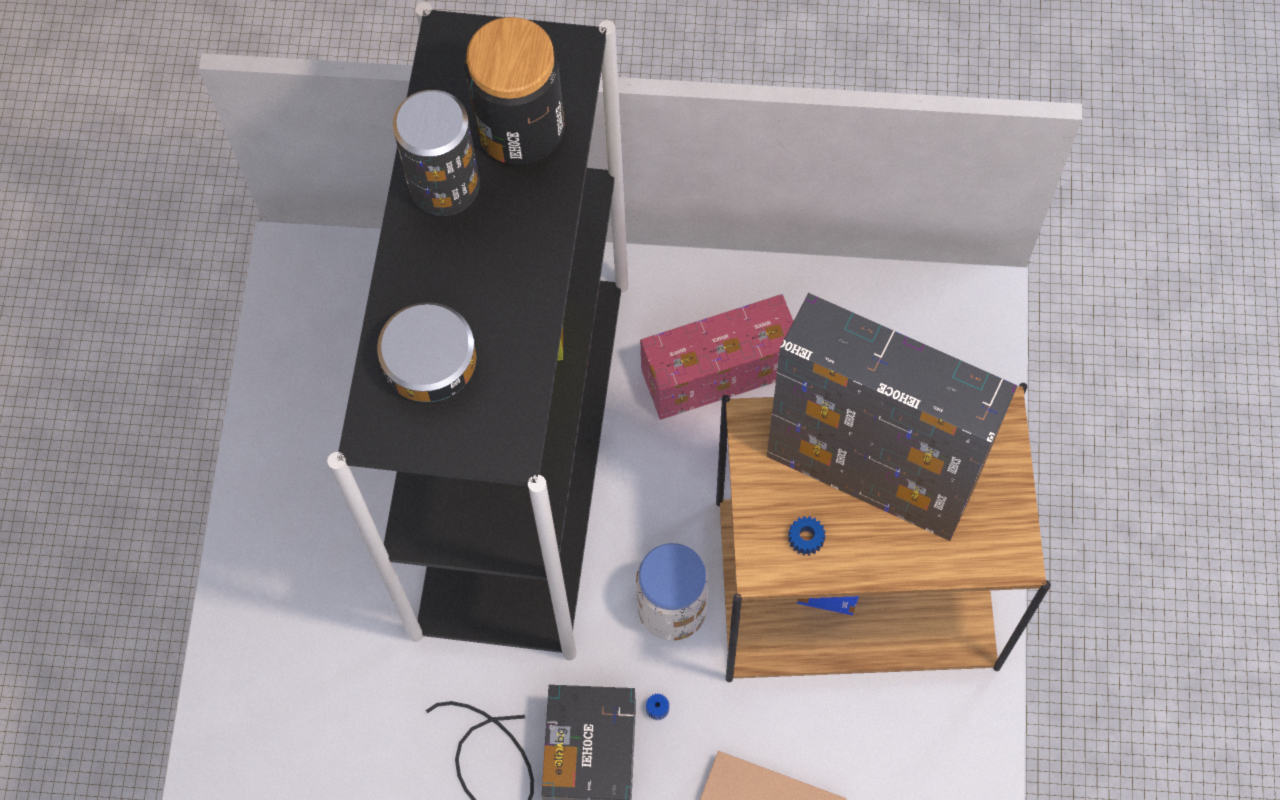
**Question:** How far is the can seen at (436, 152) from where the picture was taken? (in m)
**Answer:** 1.76

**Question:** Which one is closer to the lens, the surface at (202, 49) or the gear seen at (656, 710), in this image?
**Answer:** gear seen at (656, 710)

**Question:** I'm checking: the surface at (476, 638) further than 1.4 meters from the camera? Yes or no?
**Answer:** yes

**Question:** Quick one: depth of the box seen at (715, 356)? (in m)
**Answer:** 2.35

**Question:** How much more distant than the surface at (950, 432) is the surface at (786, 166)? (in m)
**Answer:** 0.60

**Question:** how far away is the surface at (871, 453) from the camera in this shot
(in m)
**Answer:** 1.91

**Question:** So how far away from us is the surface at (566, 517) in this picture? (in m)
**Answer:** 2.37

